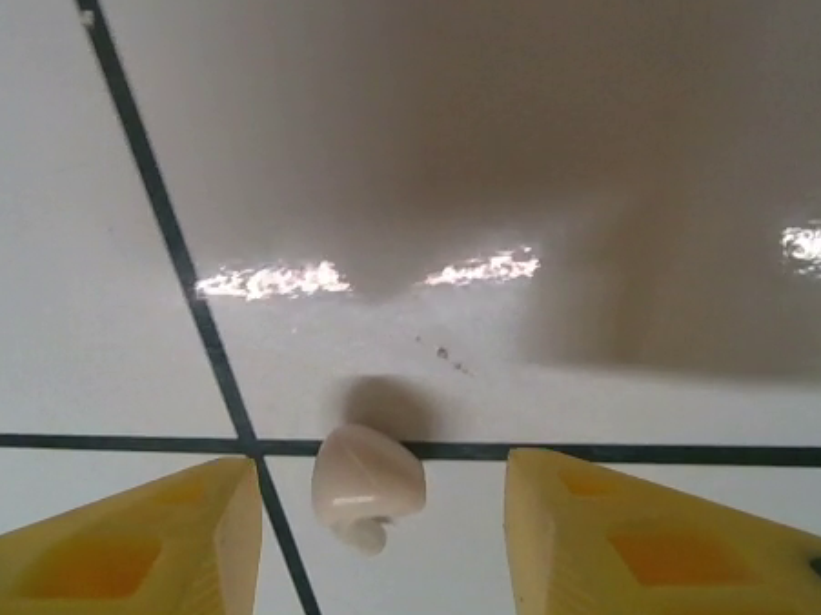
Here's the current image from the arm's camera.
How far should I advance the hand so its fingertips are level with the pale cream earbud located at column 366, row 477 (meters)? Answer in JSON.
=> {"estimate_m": 0.014}
